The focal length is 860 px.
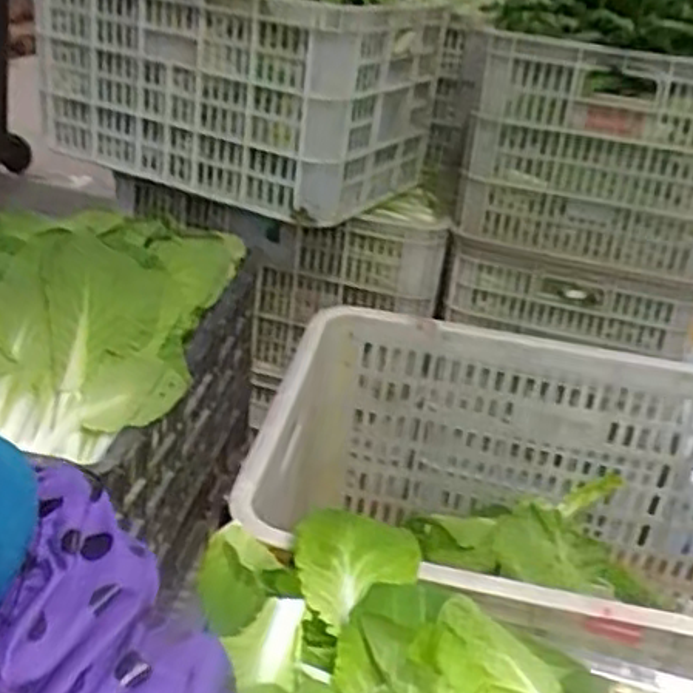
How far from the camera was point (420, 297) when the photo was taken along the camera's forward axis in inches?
54.29

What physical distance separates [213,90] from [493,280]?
50.2 centimetres

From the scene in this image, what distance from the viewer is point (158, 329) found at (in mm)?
723

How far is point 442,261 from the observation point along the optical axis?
1.35 m

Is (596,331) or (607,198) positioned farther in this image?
(596,331)

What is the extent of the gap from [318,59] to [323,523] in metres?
0.70

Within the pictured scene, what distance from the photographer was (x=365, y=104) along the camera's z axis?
1196mm

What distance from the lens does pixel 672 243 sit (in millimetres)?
1233

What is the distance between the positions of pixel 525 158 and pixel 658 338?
0.37 meters

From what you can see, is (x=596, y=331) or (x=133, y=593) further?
(x=596, y=331)

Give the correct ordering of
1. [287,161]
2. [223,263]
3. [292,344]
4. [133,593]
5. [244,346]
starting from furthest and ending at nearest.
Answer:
[292,344] → [287,161] → [244,346] → [223,263] → [133,593]

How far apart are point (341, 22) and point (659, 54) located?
15.96 inches

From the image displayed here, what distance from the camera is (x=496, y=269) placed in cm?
131.2

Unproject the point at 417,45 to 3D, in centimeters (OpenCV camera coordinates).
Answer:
(10.3, -43.7, 124.3)

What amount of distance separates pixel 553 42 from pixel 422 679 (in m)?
0.85

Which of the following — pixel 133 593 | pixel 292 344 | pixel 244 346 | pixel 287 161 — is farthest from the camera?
pixel 292 344

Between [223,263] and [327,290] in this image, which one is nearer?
[223,263]

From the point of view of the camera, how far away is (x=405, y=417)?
3.428 feet

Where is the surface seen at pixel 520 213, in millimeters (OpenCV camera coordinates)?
(260, -198, 1286)

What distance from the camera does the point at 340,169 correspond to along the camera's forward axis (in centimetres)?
118.0

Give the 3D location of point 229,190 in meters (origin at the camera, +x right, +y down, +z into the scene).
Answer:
(-0.170, -0.226, 1.239)

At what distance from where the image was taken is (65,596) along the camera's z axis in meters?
0.29

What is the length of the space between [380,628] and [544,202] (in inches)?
33.53
